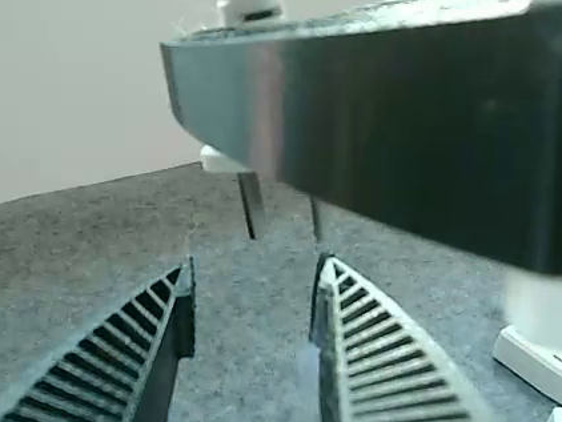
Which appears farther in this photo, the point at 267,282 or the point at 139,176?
the point at 139,176

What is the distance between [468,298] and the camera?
427 mm

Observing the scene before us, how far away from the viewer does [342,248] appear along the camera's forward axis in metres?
0.463

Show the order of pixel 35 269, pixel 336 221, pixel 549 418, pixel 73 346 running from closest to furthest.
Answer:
pixel 73 346 → pixel 549 418 → pixel 35 269 → pixel 336 221

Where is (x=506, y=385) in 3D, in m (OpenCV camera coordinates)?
(0.127, 0.099, 0.358)

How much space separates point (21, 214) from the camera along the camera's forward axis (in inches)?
17.82

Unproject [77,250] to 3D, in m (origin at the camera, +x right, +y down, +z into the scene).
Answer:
(-0.146, 0.029, 0.423)

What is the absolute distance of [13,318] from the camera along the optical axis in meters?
0.355

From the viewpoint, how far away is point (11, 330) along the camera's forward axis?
0.346 m

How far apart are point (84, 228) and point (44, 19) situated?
15.4 centimetres

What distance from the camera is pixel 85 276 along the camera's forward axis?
15.69 inches

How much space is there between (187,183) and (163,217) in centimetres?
6.3

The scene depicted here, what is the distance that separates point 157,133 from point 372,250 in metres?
0.202

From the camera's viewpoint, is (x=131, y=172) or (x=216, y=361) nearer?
(x=216, y=361)

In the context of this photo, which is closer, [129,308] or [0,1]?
[129,308]

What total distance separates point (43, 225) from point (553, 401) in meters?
0.354

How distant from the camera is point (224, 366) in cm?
34.5

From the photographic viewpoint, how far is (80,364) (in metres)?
0.094

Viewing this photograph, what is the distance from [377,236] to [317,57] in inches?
16.82

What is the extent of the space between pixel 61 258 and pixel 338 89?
15.14 inches

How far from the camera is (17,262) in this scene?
0.402m

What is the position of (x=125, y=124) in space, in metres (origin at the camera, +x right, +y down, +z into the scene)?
(-0.127, -0.071, 0.482)

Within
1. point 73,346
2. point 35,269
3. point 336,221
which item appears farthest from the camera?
point 336,221
